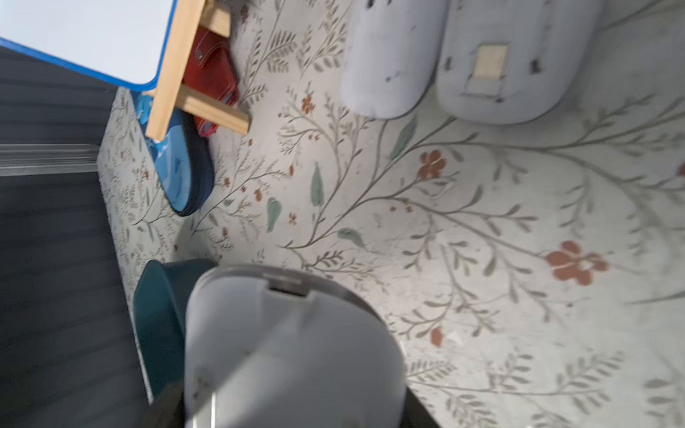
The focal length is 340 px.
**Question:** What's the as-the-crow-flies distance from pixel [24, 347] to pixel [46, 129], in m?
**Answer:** Best guess: 0.399 metres.

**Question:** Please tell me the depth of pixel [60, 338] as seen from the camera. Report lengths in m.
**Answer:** Looks like 0.581 metres.

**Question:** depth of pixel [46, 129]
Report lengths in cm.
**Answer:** 60.0 centimetres from the camera.

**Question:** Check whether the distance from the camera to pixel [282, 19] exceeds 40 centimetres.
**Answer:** No

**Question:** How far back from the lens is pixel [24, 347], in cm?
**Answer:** Depth: 54.1 centimetres.

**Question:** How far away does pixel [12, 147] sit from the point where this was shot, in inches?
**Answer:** I'd say 23.8 inches.

